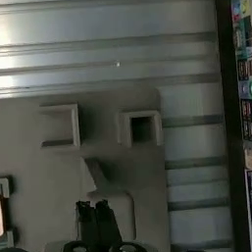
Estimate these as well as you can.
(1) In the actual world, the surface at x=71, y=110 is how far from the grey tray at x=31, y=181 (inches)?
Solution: about 3 in
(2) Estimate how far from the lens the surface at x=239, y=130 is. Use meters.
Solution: about 0.37 m
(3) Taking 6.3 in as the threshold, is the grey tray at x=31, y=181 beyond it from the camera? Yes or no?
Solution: yes
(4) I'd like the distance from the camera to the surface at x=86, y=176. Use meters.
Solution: about 0.33 m
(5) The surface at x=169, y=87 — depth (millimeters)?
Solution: about 375 mm
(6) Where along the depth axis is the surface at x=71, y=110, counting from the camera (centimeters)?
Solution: about 32 cm
